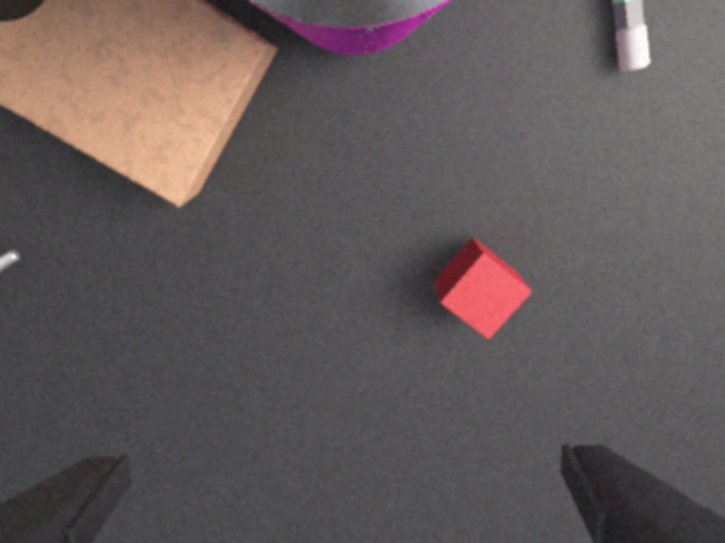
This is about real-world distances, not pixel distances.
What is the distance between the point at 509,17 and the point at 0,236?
19.3 cm

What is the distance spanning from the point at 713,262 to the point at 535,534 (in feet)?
0.465

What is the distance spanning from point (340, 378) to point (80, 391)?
10.2 cm

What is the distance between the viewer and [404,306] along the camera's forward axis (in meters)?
0.233

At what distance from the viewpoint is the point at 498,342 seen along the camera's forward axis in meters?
0.238

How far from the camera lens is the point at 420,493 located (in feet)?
0.854

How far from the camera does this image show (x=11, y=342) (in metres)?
0.237

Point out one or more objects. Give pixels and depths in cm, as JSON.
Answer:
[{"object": "cube", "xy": [480, 287], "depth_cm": 20.7}, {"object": "box", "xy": [117, 66], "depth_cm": 18.2}]

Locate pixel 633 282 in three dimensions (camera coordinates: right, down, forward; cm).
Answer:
(10.6, 0.4, 23.1)

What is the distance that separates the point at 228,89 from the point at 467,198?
3.57 inches

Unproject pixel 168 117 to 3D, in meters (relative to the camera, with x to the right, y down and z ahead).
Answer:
(-0.058, -0.046, 0.187)

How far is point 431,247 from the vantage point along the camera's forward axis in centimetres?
22.6

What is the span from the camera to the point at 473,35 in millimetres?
204

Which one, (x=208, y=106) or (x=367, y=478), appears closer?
(x=208, y=106)

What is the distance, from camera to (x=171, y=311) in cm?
23.4

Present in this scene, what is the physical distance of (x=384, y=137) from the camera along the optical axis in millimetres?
214
